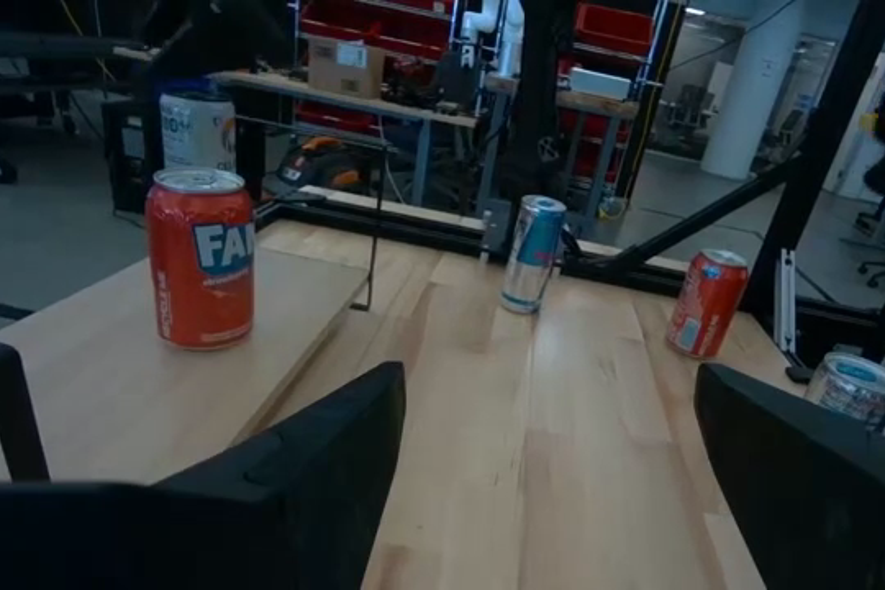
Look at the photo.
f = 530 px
A card covers exactly one half of the image, right or left. Which half must it be if the red can near (200, 204) is showing?
1: left 2: right
2
When a scanner sweeps this picture from top to bottom, does it reach the white can near (195, 112) later than the red can near (200, 204)?
1: yes 2: no
2
